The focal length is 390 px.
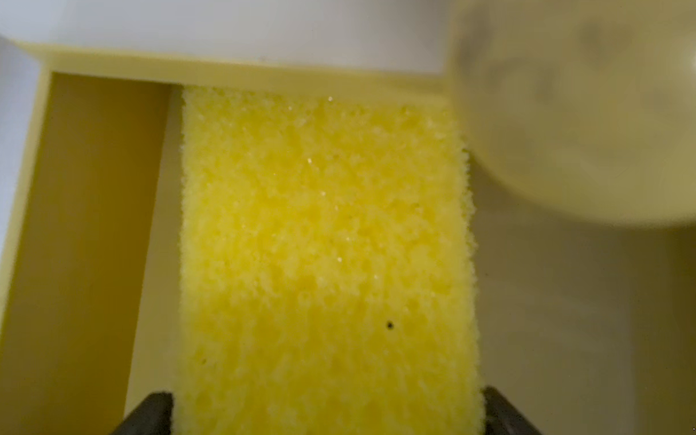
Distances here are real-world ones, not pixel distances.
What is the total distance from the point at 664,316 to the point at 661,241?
0.071 ft

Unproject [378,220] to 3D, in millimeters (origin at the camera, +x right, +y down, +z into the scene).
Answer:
(7, 0, 89)

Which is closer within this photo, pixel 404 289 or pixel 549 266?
pixel 404 289

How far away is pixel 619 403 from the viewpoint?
0.422ft

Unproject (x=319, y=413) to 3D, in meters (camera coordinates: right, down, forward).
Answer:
(-0.006, 0.038, 0.084)

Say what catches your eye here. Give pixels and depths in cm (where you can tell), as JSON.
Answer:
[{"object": "yellow sponge", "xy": [323, 242], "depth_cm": 8.8}, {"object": "open drawer", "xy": [83, 212], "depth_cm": 9.5}, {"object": "knob", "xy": [667, 34]}]

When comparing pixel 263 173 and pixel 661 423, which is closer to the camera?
pixel 263 173

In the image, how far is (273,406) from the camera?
0.08 meters

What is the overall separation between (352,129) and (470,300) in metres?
0.04

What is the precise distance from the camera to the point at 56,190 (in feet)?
0.28

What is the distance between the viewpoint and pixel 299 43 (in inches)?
2.39

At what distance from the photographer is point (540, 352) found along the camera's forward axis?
13.0 centimetres

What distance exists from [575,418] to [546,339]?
22 millimetres

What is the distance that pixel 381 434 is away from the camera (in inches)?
3.31

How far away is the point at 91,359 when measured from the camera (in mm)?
104

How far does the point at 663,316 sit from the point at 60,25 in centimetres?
17.4

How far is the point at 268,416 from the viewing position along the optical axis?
83 mm
